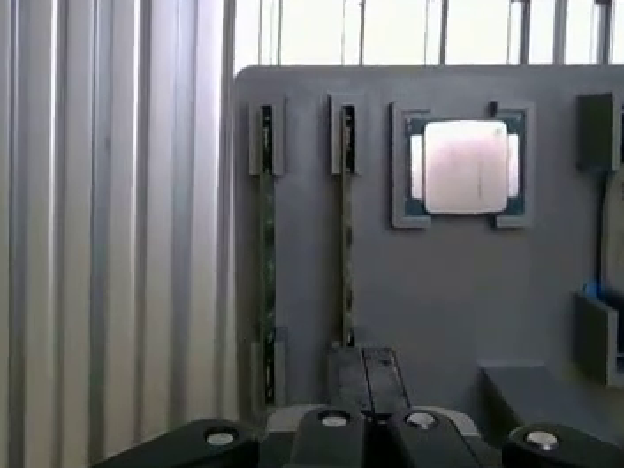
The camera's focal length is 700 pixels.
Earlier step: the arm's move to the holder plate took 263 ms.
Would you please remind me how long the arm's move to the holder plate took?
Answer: The arm's move to the holder plate took 263 ms.
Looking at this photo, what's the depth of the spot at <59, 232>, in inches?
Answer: Roughly 13.2 inches.
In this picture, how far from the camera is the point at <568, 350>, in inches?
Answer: Roughly 13.4 inches.
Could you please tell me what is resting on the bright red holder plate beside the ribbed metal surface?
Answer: The plate is grey, not red; it holds RAM sticks and a CPU.
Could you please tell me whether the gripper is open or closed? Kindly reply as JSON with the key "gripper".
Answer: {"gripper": "closed"}
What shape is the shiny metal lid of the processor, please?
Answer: Square with rounded corners
